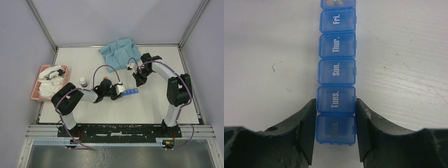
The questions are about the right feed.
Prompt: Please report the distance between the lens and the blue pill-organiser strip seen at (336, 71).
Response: about 14.2 cm

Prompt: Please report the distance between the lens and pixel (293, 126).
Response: about 7.5 cm

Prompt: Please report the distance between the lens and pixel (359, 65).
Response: about 16.1 cm

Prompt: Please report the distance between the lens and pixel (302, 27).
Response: about 18.0 cm

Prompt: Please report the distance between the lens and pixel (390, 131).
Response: about 6.4 cm

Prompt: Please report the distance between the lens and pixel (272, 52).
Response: about 18.1 cm

